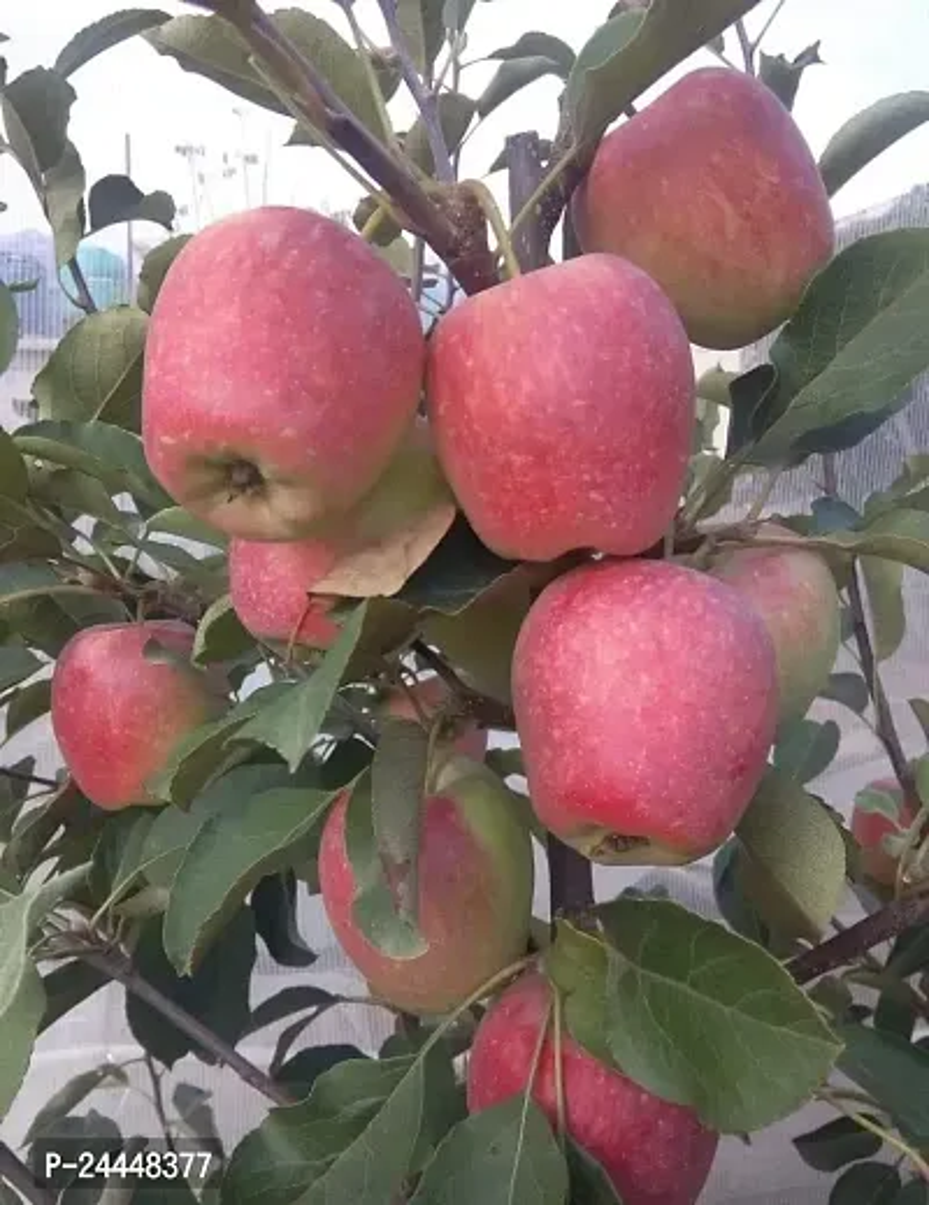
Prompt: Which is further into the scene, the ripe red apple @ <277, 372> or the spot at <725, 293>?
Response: spot at <725, 293>

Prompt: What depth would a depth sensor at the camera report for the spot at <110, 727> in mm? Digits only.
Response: 665

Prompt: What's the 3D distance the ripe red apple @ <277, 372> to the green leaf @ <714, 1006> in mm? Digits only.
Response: 200

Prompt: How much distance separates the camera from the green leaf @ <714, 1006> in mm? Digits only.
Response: 506

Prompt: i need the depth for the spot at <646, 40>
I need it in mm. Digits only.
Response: 503

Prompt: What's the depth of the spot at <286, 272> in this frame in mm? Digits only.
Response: 482

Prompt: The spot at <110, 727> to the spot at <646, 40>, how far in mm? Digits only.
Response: 302

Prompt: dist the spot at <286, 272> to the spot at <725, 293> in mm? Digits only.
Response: 152

